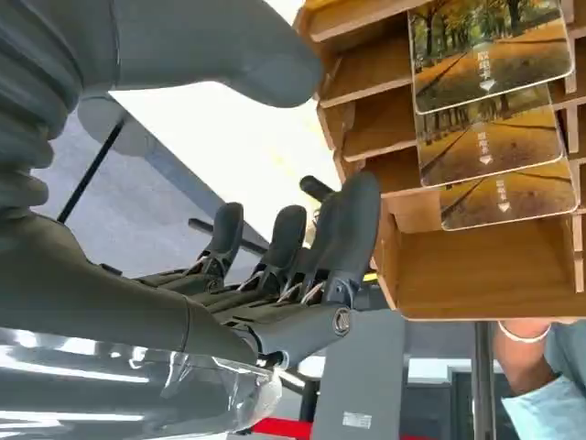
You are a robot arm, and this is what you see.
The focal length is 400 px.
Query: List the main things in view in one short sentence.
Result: There is a grey robotic hand, a wooden compartmented holder, three picture cards, a bright white surface and part of a person's arm.
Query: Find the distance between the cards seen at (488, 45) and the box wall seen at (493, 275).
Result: 13.4cm
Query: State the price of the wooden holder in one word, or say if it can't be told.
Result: Unknown
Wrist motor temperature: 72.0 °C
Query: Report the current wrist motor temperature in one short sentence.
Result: The wrist motor temperature is 72.0 °C.
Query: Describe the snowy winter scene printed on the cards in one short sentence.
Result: The cards don't show a snowy winter scene; they show an autumn scene with trees and fallen leaves.
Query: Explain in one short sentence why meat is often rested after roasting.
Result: Resting lets the juices settle back through the meat so that less runs out when it is cut.
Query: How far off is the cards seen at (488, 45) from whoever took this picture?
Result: 14.8cm
